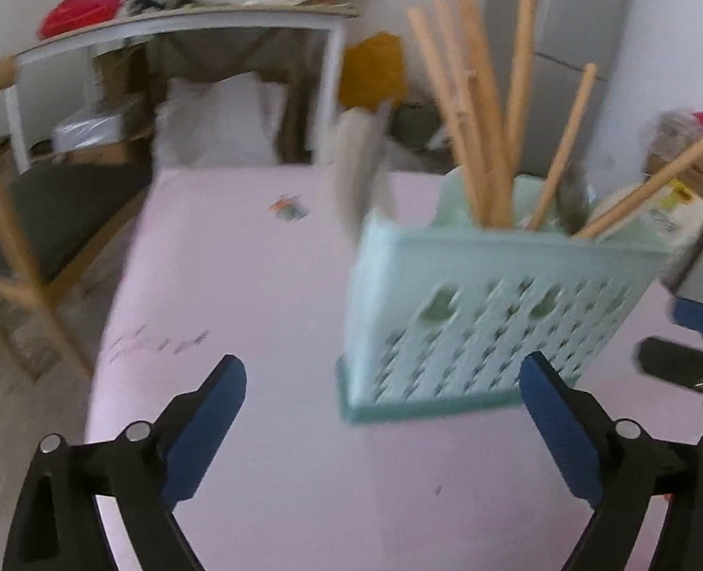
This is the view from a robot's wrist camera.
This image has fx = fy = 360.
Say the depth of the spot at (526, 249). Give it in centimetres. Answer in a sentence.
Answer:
The distance from the camera to the spot at (526, 249) comes out to 13.7 centimeters.
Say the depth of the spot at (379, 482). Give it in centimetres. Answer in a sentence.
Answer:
The distance from the camera to the spot at (379, 482) comes out to 19.2 centimeters.
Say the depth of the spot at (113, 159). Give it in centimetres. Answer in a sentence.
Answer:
The distance from the camera to the spot at (113, 159) comes out to 100.4 centimeters.
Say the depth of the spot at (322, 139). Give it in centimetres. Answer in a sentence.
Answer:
The distance from the camera to the spot at (322, 139) comes out to 92.7 centimeters.
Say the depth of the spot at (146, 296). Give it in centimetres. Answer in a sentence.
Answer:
The distance from the camera to the spot at (146, 296) comes out to 28.1 centimeters.
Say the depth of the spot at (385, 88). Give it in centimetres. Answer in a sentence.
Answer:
The distance from the camera to the spot at (385, 88) comes out to 153.6 centimeters.
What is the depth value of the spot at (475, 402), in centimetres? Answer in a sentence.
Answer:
Looking through the camera, the spot at (475, 402) is about 22.2 centimeters away.
